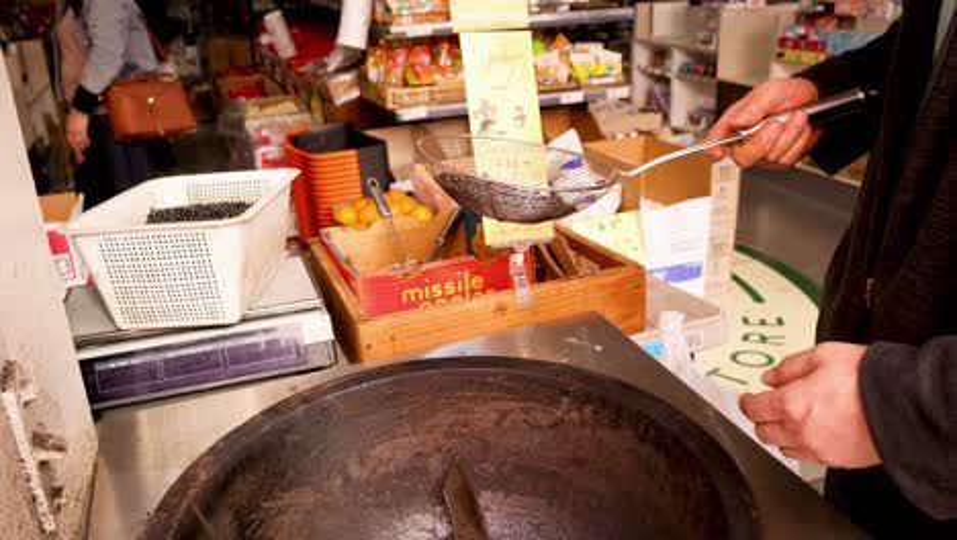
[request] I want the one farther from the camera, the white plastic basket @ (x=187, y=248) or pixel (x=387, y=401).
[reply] The white plastic basket @ (x=187, y=248) is the farther one.
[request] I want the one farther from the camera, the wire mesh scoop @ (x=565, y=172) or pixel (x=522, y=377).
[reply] The wire mesh scoop @ (x=565, y=172) is the farther one.
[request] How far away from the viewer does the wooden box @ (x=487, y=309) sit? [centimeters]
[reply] Estimated at 128.2 cm.
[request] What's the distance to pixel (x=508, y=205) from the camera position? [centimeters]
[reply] Its depth is about 119.0 cm.
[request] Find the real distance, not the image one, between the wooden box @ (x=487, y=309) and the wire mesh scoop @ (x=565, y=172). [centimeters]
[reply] About 18.7 cm, straight-line.
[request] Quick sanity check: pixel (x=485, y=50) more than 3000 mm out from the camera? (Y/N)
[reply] N
